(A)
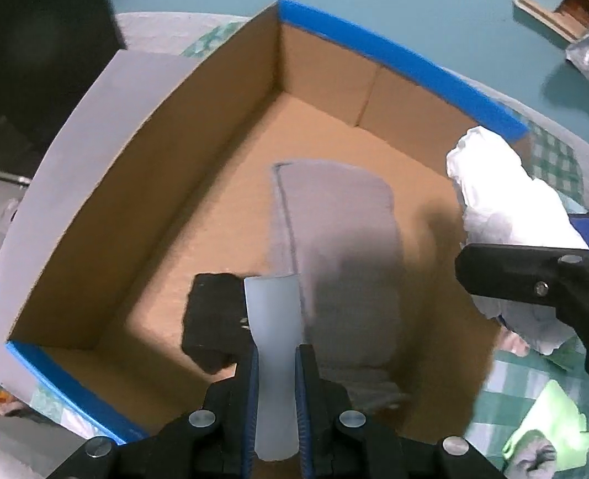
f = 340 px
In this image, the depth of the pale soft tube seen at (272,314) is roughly 11.6cm.
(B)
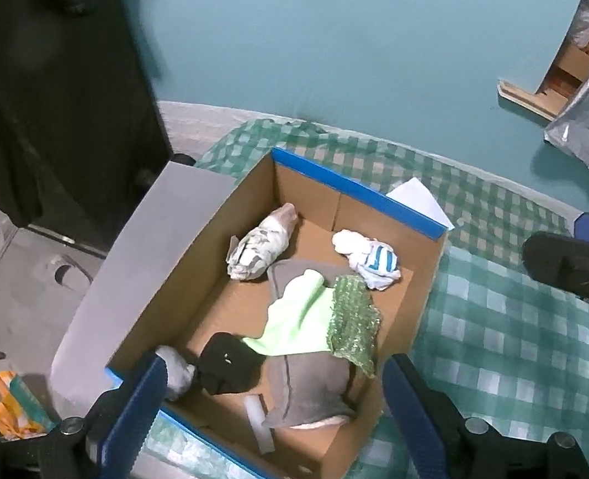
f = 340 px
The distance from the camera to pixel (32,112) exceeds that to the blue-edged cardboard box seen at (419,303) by 22.2cm.
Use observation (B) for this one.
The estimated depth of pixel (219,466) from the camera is 30.4cm.
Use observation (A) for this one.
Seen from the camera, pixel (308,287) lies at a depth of 22.4cm.
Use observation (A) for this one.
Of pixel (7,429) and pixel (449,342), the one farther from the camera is pixel (7,429).
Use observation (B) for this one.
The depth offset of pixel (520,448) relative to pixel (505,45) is -51.6cm.
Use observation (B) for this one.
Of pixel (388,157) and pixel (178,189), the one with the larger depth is pixel (388,157).
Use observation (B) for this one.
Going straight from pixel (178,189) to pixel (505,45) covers 77.7cm.
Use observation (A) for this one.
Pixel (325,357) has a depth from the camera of 19.6cm.
